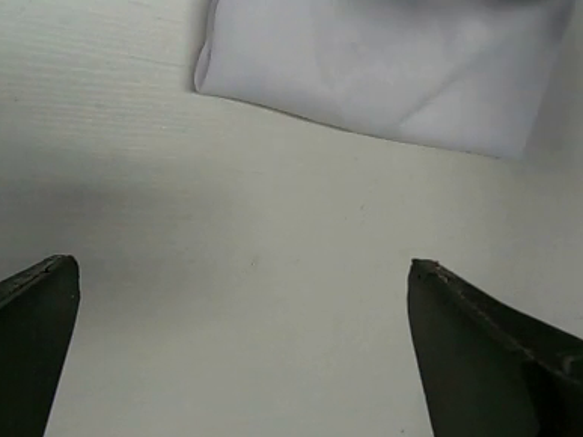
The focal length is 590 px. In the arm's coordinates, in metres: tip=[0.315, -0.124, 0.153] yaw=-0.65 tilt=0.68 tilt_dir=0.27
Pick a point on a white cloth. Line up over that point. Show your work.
White cloth: pixel (365, 17)
Spot straight below the gripper: (116, 143)
Error right in the picture: about 0.127 m
Error up in the picture: about 0.051 m
Picture right, in the arm's axes = (cos(yaw), sin(yaw)) = (cos(-0.65), sin(-0.65)) = (0.796, -0.605)
Picture up, in the arm's axes = (-sin(yaw), cos(yaw)) = (0.605, 0.796)
Move = error right * picture right + error up * picture up = 0.127 * (0.796, -0.605) + 0.051 * (0.605, 0.796) = (0.132, -0.036) m
Goal = tip + move = (0.315, -0.124) + (0.132, -0.036) = (0.447, -0.160) m
Length of the move = sqrt(0.132^2 + (-0.036)^2) = 0.137 m
Lined up already (within 0.02 m)? 0.137 >= 0.02, so no
